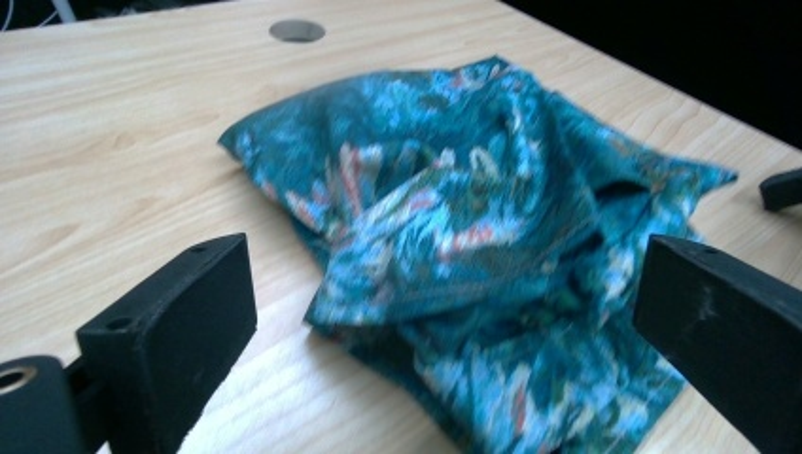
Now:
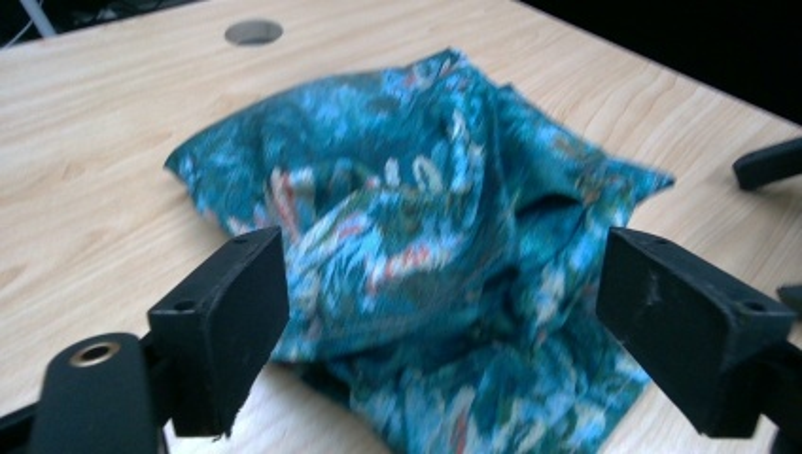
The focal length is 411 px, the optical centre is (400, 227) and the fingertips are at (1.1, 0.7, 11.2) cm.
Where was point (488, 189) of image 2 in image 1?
[557, 174]
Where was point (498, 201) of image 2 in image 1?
[572, 182]
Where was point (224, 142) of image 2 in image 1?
[285, 120]
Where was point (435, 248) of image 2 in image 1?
[499, 229]
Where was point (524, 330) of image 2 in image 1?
[593, 304]
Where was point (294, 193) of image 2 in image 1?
[360, 169]
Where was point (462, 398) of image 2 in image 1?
[520, 374]
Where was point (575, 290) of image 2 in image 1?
[638, 274]
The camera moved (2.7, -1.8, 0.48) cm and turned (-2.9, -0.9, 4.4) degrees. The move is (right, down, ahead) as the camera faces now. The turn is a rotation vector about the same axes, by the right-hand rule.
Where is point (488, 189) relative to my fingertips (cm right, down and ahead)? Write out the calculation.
Match in image 1: (557, 174)
Lens distortion: small
Without the rotation = (557, 174) rotated by (2.9, 0.9, -4.4) degrees = (560, 140)
Disparity in x = 560 - 488 = 72 px
Pixels from centre = 560 - 400 = 160 px
Depth = (focal length · move right - pixels from centre · move ahead) / disparity = (411 · 2.7 - 160 · 0.48) / 72 = (1109.7 - 76.8) / 72 = 1032.9 / 72 = 14.3 cm
Right of the camera = (x - centre x) · depth / focal length = (488 - 400) · 14.3 / 411 = 3.1 cm
Down from the camera = (y - centre y) · depth / focal length = (189 - 227) · 14.3 / 411 = -1.3 cm
From the fingertips = (right, down, depth) - fingertips = (3.1, -1.3, 14.3) - (1.1, 0.7, 11.2) = (2.0, -2.0, 3.1) cm
Is that point where the fingertips would close? no
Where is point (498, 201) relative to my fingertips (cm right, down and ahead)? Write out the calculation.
Match in image 1: (572, 182)
Lens distortion: small
Without the rotation = (572, 182) rotated by (2.9, 0.9, -4.4) degrees = (576, 147)
Disparity in x = 576 - 498 = 78 px
Pixels from centre = 576 - 400 = 176 px
Depth = (focal length · move right - pixels from centre · move ahead) / disparity = (411 · 2.7 - 176 · 0.48) / 78 = (1109.7 - 84.48) / 78 = 1025.22 / 78 = 13.1 cm
Right of the camera = (x - centre x) · depth / focal length = (498 - 400) · 13.1 / 411 = 3.1 cm
Down from the camera = (y - centre y) · depth / focal length = (201 - 227) · 13.1 / 411 = -0.8 cm
From the fingertips = (right, down, depth) - fingertips = (3.1, -0.8, 13.1) - (1.1, 0.7, 11.2) = (2.0, -1.5, 1.9) cm
Is that point where the fingertips would close? no
